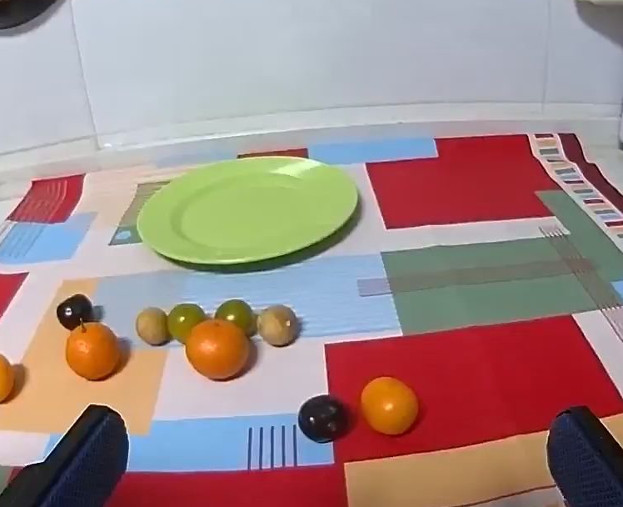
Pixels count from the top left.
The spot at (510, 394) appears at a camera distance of 0.296 m.
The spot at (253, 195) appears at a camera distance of 0.546 m.
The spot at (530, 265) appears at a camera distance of 0.409 m.
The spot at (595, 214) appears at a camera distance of 0.471 m.
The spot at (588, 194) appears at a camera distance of 0.508 m.
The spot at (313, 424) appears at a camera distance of 0.273 m.
